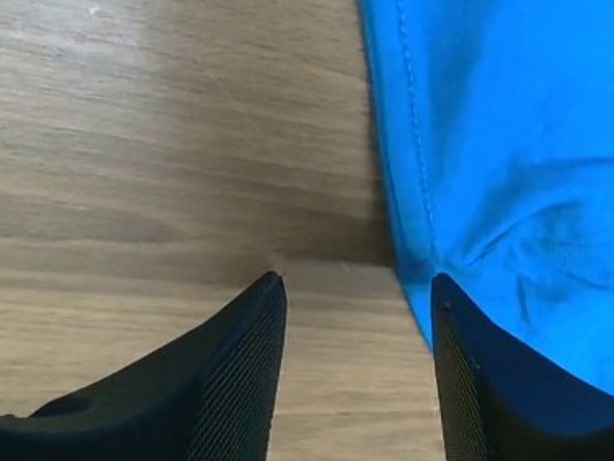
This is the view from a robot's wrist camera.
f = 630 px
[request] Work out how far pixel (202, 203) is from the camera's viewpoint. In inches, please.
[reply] The z-distance from the camera to pixel (202, 203) is 5.6 inches.
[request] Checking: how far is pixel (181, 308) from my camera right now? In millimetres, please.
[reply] Pixel (181, 308) appears at a camera distance of 160 millimetres.
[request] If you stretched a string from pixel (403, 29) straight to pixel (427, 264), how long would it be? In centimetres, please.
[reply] The real-world distance between pixel (403, 29) and pixel (427, 264) is approximately 5.8 centimetres.
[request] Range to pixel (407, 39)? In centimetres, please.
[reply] From the lens, pixel (407, 39) is about 12.3 centimetres away.
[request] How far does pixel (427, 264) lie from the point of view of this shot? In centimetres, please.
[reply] From where the picture was taken, pixel (427, 264) is about 15.3 centimetres away.
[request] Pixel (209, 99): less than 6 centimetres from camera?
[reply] no
